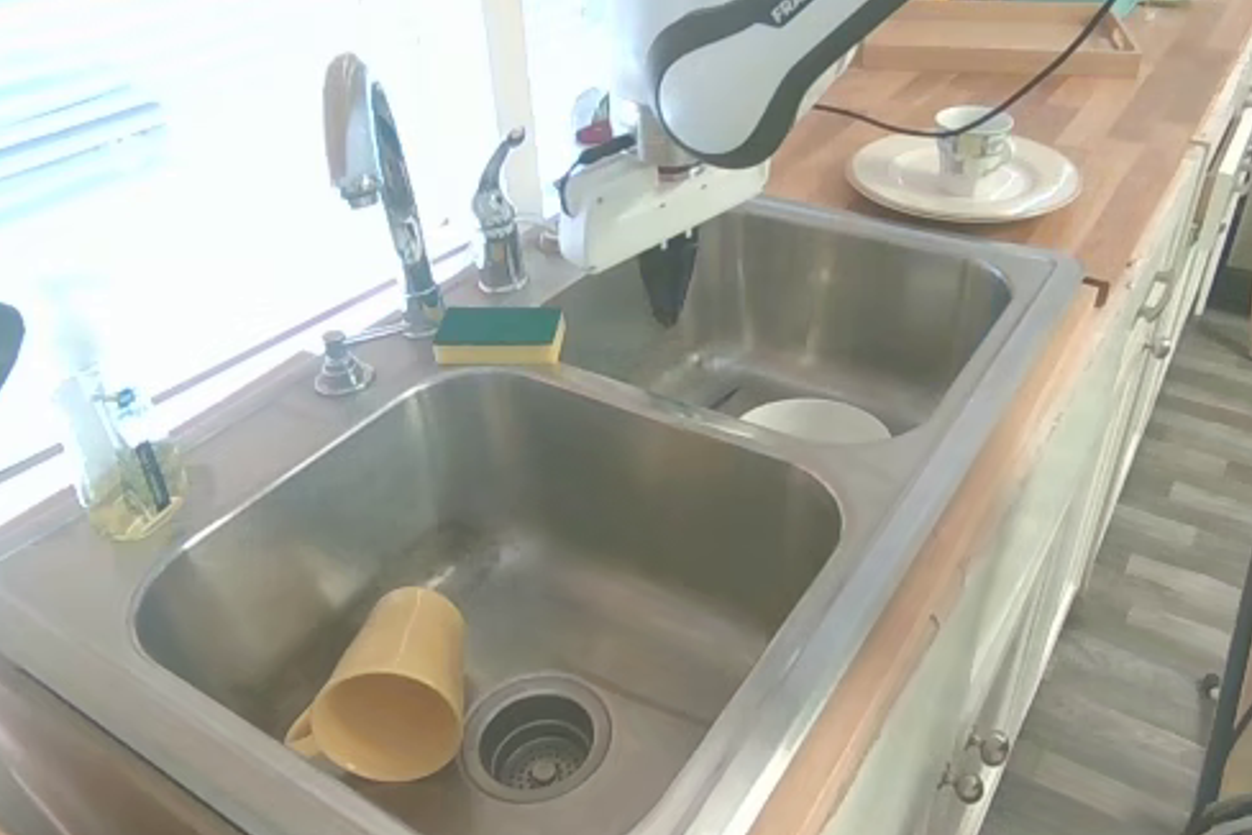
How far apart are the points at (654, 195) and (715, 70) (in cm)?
20.1
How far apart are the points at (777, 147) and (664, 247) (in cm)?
22.5
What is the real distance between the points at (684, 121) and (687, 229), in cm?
22.5
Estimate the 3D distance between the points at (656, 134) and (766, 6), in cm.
18.3
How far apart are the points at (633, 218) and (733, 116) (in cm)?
19.3
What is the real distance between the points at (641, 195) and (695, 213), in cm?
6.5
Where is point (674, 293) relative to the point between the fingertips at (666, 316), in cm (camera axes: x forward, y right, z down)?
-2.4, 0.7, -1.8
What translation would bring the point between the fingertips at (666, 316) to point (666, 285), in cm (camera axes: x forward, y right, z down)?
-3.9, 0.1, -2.4
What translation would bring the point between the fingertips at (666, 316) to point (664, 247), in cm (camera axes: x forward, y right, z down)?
-6.6, -0.1, -5.3
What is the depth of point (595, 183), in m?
0.741
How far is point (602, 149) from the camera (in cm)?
74.4
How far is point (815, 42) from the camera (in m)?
0.572
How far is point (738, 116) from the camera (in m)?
0.603
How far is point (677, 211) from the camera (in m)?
0.810
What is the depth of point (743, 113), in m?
0.601
